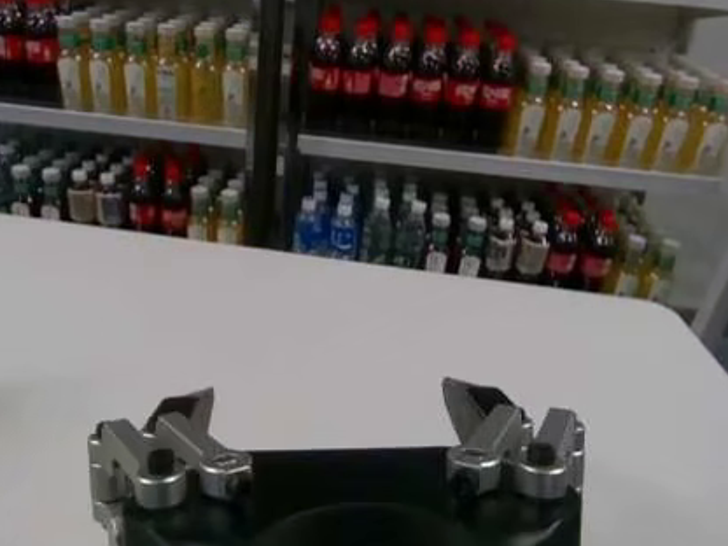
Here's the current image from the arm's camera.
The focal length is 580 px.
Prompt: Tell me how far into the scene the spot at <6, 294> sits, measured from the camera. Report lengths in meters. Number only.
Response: 0.43

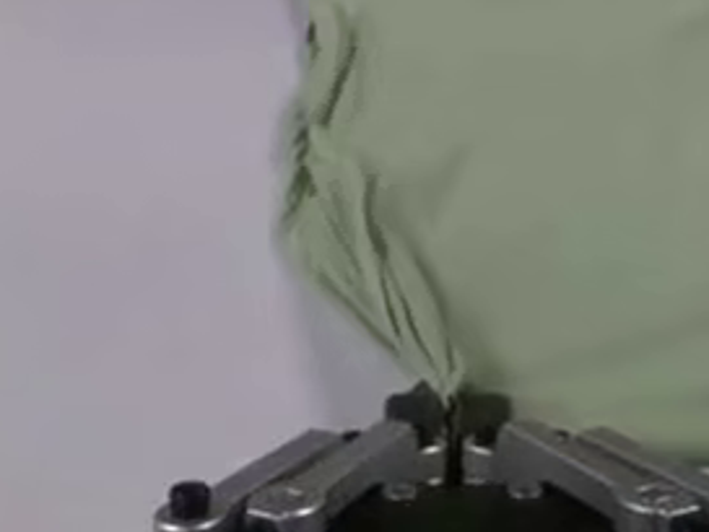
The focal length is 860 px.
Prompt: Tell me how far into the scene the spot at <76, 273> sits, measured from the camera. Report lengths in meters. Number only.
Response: 0.30

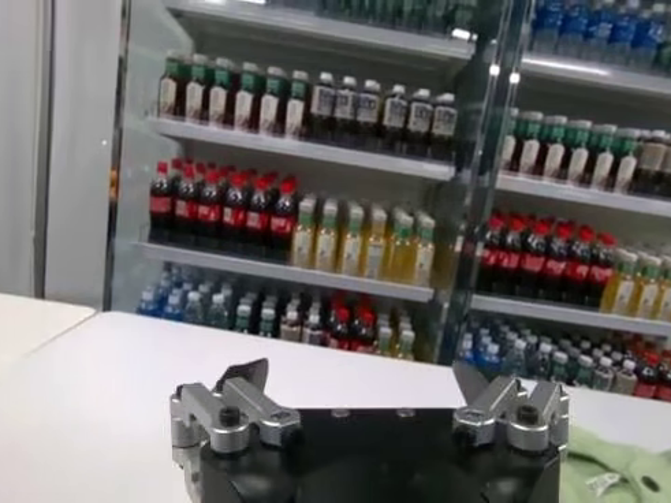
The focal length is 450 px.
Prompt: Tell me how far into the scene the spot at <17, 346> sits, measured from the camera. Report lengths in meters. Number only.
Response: 0.49

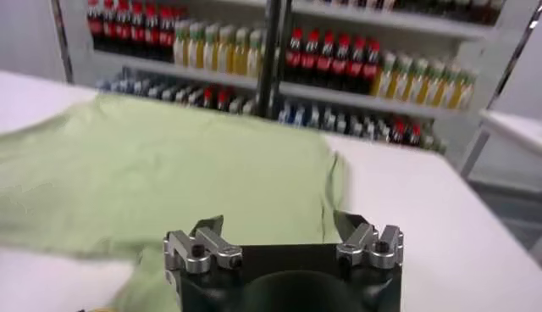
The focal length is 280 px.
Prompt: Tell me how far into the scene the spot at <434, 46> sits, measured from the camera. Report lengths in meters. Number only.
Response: 1.21

